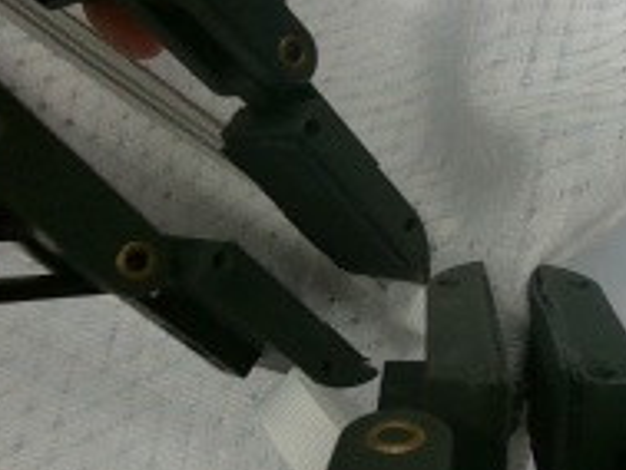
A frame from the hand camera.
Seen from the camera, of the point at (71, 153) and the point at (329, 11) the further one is the point at (329, 11).
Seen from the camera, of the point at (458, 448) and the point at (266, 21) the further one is the point at (266, 21).
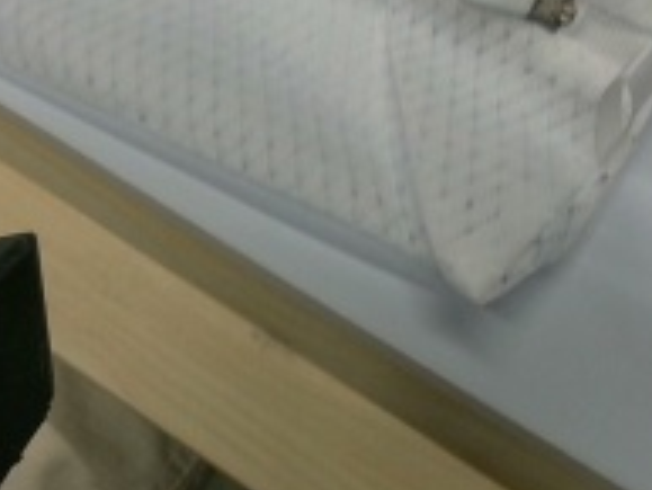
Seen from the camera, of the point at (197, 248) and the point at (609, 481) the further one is the point at (197, 248).
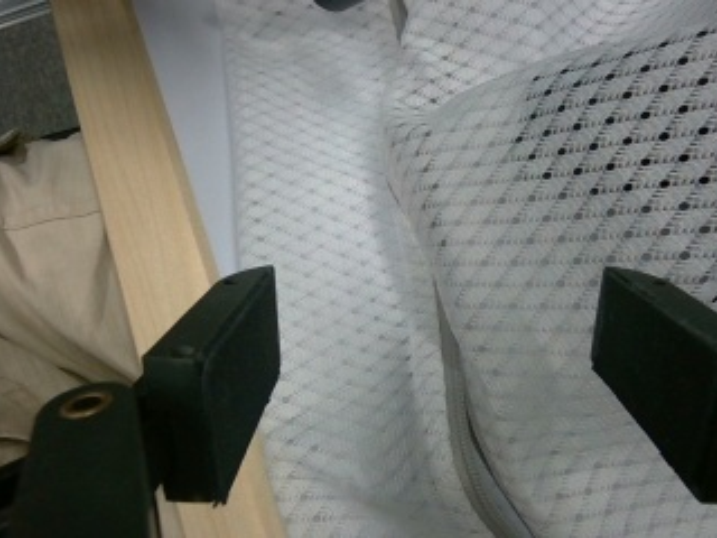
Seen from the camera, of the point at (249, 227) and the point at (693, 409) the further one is the point at (249, 227).
